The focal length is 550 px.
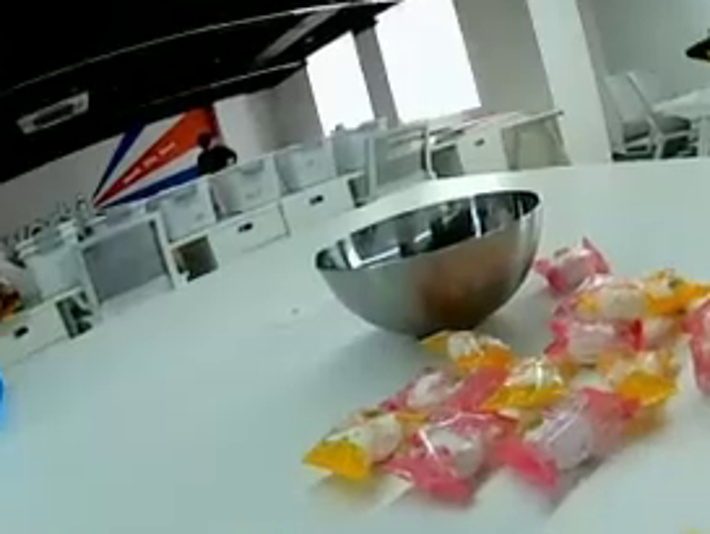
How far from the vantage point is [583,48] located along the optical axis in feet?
13.596

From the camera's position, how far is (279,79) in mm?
6288

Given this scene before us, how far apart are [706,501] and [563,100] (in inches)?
172.14

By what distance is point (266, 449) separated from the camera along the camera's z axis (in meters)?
0.372

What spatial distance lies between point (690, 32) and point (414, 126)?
2910 mm

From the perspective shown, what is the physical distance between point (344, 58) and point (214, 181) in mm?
3721

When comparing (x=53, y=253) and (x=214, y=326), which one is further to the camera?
(x=53, y=253)

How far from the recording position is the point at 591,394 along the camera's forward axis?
0.850 ft

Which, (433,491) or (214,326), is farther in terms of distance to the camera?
(214,326)

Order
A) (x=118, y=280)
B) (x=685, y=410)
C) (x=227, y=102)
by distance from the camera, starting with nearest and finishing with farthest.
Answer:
1. (x=685, y=410)
2. (x=118, y=280)
3. (x=227, y=102)

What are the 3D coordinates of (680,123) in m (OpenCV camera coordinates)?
(1.603, -0.750, 2.348)

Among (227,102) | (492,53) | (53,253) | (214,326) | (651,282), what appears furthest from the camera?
(227,102)

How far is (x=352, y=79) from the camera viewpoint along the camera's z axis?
5.762m

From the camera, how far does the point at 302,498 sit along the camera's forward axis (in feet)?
0.981

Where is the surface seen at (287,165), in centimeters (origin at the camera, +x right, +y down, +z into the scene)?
(-35.6, -51.2, 276.7)

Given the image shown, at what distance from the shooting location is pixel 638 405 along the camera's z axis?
9.52 inches

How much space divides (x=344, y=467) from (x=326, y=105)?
6.126 meters

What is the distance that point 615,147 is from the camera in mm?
4307

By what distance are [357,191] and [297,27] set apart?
138.67 inches

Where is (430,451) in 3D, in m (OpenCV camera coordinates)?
(0.036, 0.094, 0.266)

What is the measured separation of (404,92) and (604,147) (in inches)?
87.12

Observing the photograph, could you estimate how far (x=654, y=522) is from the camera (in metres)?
0.186

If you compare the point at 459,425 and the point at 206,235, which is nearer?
the point at 459,425
